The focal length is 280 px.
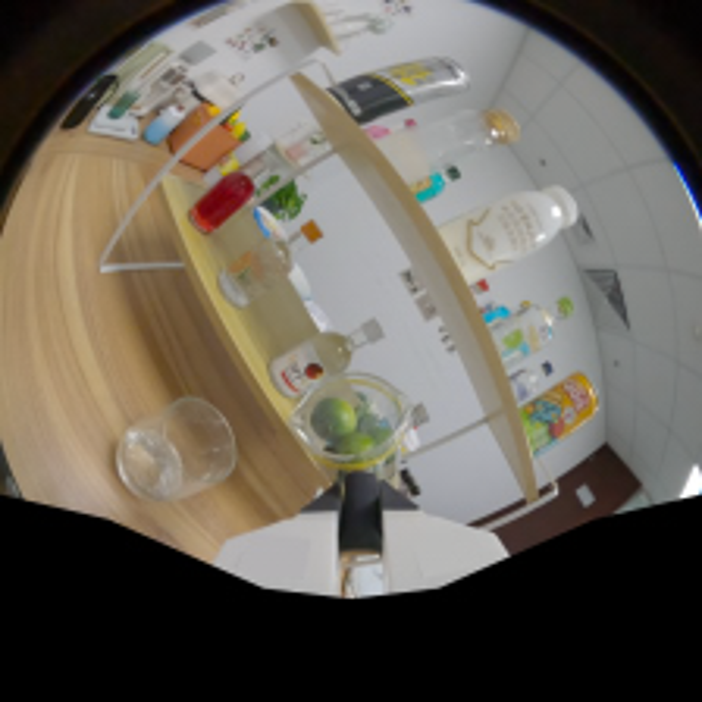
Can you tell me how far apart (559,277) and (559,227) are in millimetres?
2218

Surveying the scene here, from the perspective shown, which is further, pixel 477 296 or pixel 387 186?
pixel 477 296

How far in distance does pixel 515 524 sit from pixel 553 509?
435 mm

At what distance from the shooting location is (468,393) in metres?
2.042

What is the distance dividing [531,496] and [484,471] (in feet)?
8.164

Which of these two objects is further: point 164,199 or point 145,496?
point 164,199

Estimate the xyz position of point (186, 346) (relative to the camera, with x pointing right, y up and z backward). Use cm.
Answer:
(-23.6, 1.0, -34.2)

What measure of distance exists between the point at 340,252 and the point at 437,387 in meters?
1.274

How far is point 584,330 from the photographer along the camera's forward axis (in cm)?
174.5

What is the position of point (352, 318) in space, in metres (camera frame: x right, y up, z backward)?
(0.010, 0.261, -2.041)

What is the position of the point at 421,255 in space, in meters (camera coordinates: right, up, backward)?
(0.057, 0.080, -0.208)

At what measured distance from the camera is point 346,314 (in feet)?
6.710

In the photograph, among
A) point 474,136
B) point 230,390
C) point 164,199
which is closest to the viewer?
point 474,136

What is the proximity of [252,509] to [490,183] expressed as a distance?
7.674ft

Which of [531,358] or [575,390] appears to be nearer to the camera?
[575,390]

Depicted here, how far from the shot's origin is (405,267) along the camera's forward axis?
1.892m

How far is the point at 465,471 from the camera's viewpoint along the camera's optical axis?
2229 millimetres

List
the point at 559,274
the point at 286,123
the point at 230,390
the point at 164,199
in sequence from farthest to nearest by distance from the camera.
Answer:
the point at 559,274, the point at 286,123, the point at 230,390, the point at 164,199

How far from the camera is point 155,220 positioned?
0.352 metres

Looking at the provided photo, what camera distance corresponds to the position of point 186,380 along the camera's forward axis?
316 mm

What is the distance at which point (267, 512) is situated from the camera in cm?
32.4

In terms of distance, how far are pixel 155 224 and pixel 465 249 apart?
1.617ft

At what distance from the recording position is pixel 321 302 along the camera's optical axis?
205.1 cm
